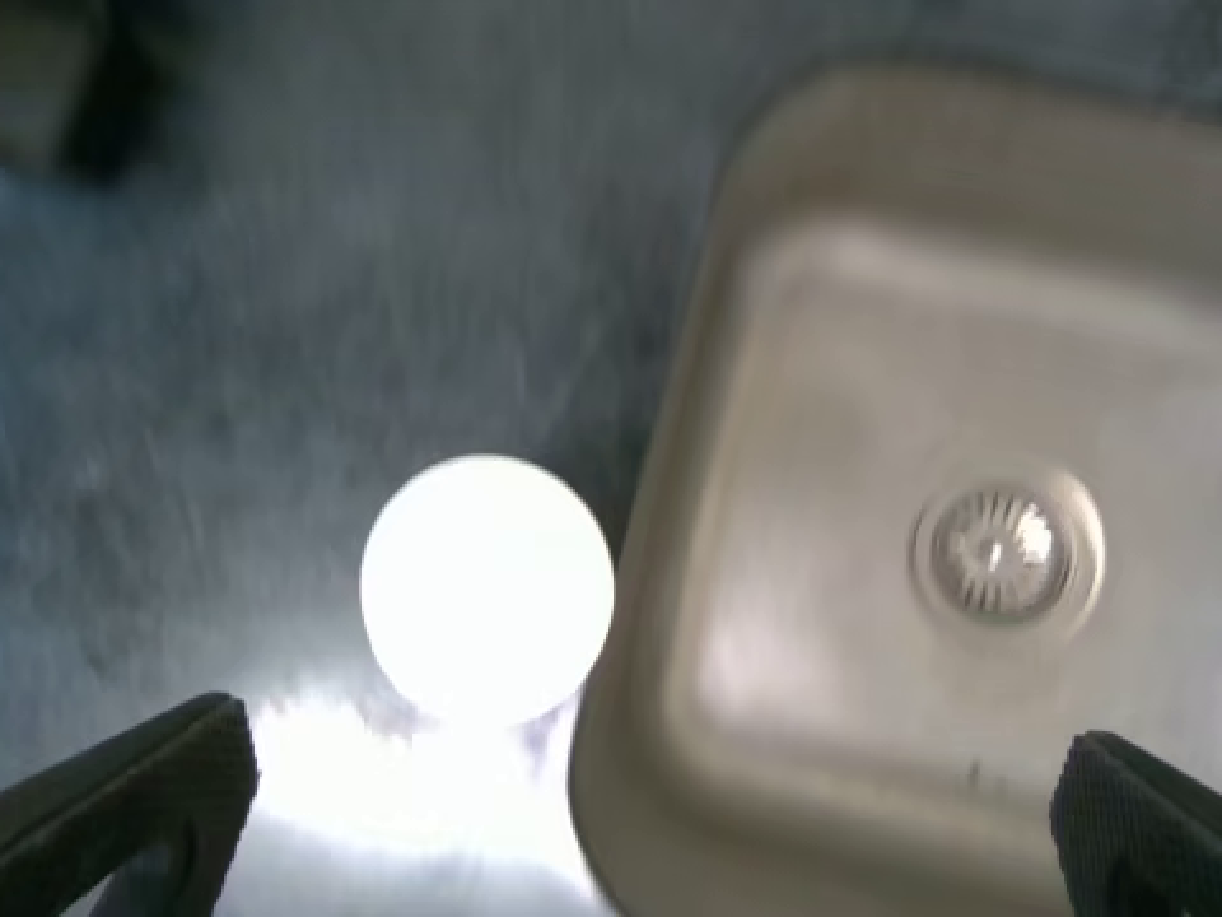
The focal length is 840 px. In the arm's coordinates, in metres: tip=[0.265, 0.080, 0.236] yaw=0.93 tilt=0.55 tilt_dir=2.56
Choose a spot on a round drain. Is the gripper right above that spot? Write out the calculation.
Round drain: at (999, 561)
Where the gripper would land: (676, 579)
Offset right in the image ≈ 0.124 m
Offset up in the image ≈ 0.010 m
Image right, in the arm's axes = (cos(yaw), sin(yaw)) = (cos(0.93), sin(0.93)) = (0.598, 0.802)
Image up, in the arm's axes = (-sin(yaw), cos(yaw)) = (-0.802, 0.598)
Move = offset right · image right + offset up · image up = 0.124 · (0.598, 0.802) + 0.010 · (-0.802, 0.598) = (0.066, 0.105) m
New position = tip + move = (0.265, 0.080) + (0.066, 0.105) = (0.331, 0.185) m
Distance to move = √(0.066² + 0.105²) = 0.124 m
Lined up (within 0.02 m)? 0.124 ≥ 0.02, so no
